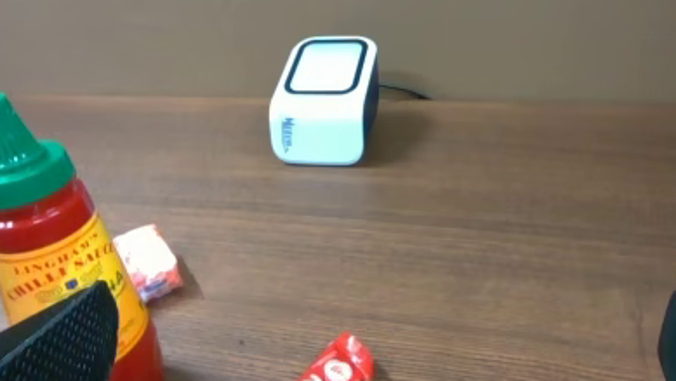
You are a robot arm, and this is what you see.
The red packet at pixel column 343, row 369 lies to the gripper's left.
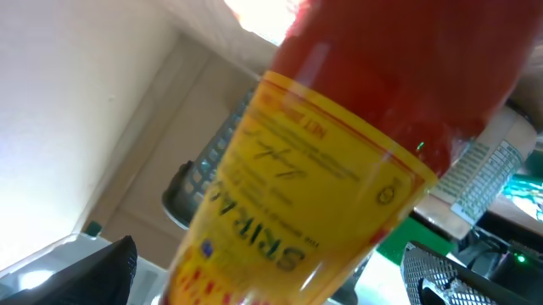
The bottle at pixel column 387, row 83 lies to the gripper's right.
